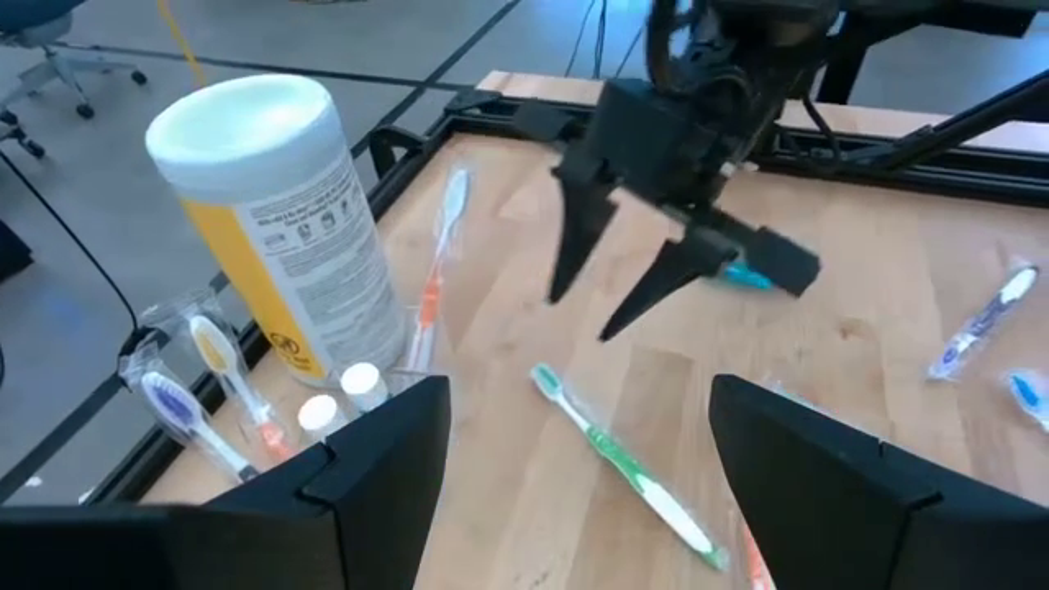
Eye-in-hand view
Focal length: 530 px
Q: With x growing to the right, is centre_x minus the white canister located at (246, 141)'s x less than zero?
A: no
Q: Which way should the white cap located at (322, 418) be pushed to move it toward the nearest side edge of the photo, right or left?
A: left
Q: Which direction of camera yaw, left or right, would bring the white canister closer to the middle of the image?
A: left
